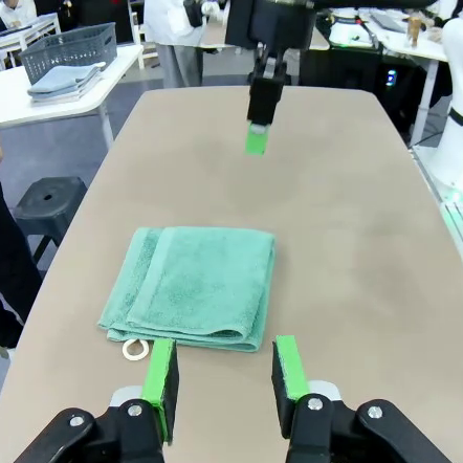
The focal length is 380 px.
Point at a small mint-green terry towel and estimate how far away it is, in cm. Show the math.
Position in the image: (192, 285)
Endpoints: (118, 280), (268, 292)
Size in pixels = √((268 - 118)² + (292 - 280)²) = 150 px
Physical size ≈ 19.6 cm
Depth = focal length × physical size / size in pixels = 380 × 19.6 / 150 = 49.7 cm
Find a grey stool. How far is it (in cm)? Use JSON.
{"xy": [45, 210], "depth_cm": 134.0}
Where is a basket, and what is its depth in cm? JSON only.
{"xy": [92, 44], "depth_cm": 102.5}
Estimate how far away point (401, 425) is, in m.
0.087
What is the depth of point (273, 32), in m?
0.327
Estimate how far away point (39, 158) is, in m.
2.419
